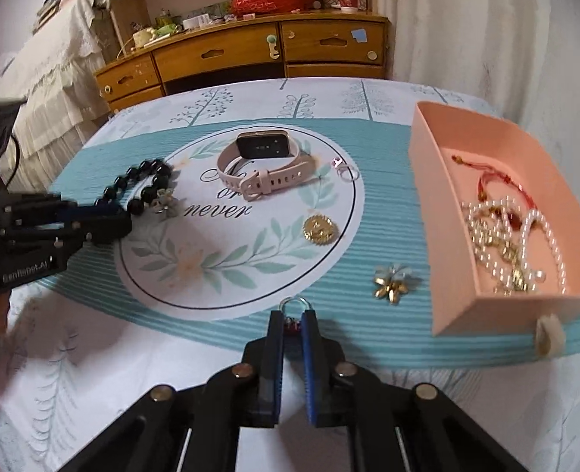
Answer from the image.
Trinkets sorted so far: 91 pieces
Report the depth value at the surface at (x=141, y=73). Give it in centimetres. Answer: approx. 79 cm
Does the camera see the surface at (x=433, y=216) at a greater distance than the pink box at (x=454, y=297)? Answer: yep
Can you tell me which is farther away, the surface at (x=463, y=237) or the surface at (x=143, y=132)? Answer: the surface at (x=143, y=132)
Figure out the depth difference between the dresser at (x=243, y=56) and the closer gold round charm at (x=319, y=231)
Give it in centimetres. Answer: approx. 59 cm
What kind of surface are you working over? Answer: It is a table with a white leaf-patterned covering and a teal and white printed area on top.
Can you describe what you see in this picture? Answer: Black gripper jaws hold a small ring-shaped piece near a pink watch, some gold trinkets and a salmon-colored box of jewelry, while another black gripper at the left is by a black beaded bracelet.
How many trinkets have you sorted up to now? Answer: 91 pieces
